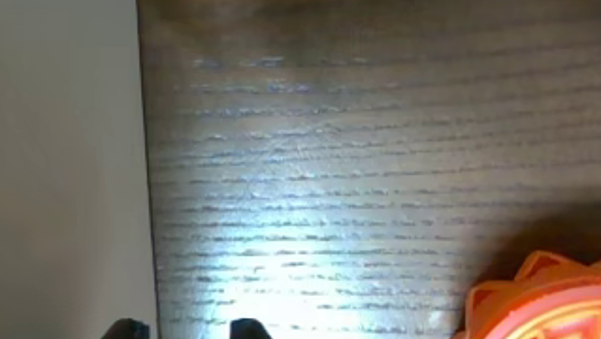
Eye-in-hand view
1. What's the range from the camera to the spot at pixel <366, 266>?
15.6 centimetres
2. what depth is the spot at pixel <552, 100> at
14.4 centimetres
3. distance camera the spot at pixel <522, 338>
13.8 centimetres
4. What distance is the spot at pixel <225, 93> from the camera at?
14.3 centimetres
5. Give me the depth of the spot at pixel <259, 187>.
15.0 centimetres
